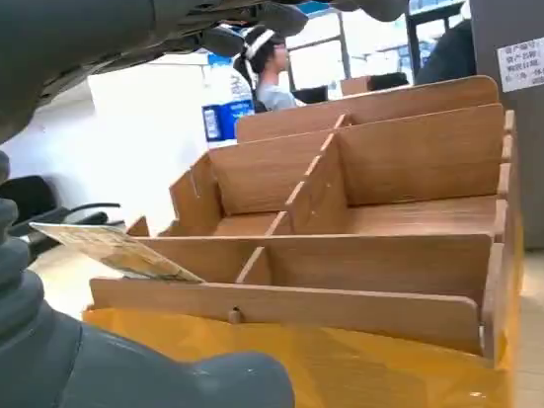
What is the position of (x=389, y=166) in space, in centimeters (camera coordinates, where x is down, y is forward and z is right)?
(-2.3, 25.7, 7.3)

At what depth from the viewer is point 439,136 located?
23.8 cm

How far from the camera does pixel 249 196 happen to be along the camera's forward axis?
0.32 m

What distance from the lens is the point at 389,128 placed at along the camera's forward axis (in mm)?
248

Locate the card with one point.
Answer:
[115,250]

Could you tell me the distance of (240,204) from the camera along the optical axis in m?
0.32

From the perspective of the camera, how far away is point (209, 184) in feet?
1.05

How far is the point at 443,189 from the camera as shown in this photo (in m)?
0.25

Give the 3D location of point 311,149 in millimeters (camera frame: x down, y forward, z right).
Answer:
(-36, 282, 27)

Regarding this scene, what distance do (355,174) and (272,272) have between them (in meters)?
0.10

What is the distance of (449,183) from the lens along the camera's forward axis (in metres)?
0.25

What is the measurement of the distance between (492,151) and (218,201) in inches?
7.57

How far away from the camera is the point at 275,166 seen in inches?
11.71

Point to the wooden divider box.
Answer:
(360, 255)
